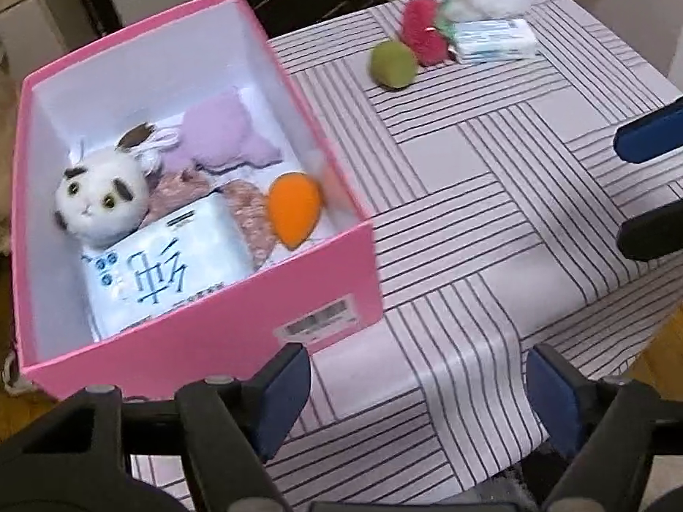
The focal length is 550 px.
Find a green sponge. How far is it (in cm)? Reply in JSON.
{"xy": [392, 61], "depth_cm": 46.6}
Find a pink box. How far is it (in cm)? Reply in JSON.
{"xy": [156, 67], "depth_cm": 42.8}
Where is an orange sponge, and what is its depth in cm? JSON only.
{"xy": [295, 196], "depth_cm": 37.5}
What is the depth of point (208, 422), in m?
0.089
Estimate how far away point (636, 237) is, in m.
0.172
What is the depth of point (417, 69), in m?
0.503
